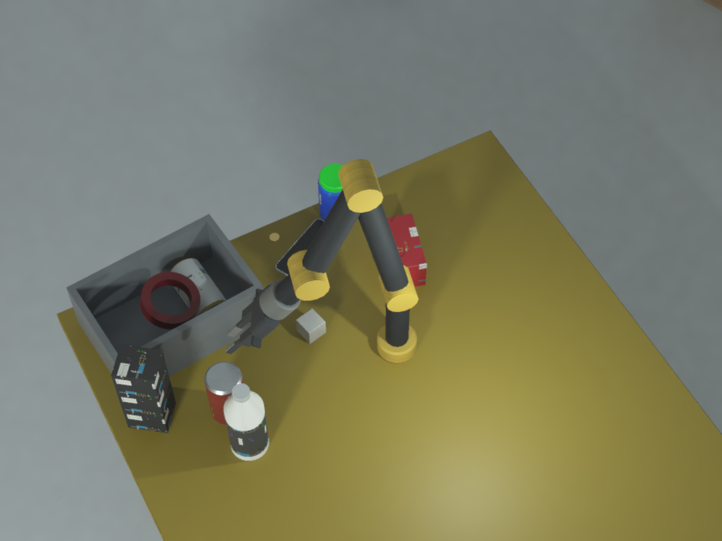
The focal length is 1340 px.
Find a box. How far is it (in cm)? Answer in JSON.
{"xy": [144, 388], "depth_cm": 227.1}
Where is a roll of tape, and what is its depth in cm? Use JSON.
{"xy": [174, 282], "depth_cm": 247.2}
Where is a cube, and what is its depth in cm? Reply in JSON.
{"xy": [310, 326], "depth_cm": 247.9}
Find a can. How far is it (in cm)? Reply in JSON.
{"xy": [221, 387], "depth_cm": 231.4}
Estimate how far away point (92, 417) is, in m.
3.267
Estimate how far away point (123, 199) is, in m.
3.641
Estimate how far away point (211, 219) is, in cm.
251.8
